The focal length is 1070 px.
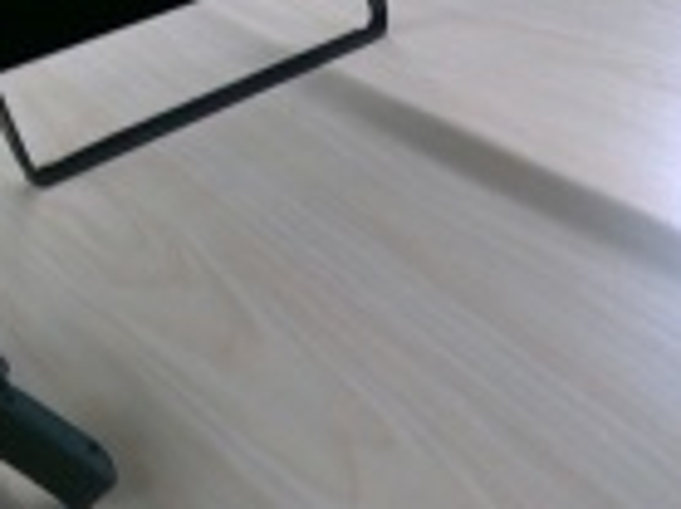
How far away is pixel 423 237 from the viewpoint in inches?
14.63

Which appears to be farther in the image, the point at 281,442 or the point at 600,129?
the point at 600,129

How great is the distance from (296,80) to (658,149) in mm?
169

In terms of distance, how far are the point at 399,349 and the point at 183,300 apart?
8.1 cm

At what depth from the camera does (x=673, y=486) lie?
0.261 m

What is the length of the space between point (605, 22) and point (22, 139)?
0.269 metres

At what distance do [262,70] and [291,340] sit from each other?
19.8 cm

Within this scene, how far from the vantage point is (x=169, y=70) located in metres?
0.515

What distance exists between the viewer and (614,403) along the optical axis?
0.951ft

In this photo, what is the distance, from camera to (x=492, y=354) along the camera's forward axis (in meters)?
0.315

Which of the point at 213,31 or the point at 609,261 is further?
the point at 213,31

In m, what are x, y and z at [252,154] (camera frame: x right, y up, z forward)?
(-0.035, 0.040, 0.438)

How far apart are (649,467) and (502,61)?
0.253 m

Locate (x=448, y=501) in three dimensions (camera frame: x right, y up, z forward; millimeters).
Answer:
(28, -64, 268)

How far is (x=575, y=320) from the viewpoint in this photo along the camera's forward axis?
0.322 m

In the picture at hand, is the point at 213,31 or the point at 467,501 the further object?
the point at 213,31

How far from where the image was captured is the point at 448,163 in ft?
1.350

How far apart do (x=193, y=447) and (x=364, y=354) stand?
0.060 metres

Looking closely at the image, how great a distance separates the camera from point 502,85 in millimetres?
461

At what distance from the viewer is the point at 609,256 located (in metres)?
0.348

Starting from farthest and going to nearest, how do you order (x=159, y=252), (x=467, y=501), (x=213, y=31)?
(x=213, y=31) > (x=159, y=252) > (x=467, y=501)

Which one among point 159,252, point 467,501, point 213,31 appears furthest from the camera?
point 213,31

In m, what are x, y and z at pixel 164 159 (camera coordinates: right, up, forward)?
(-0.071, 0.038, 0.444)
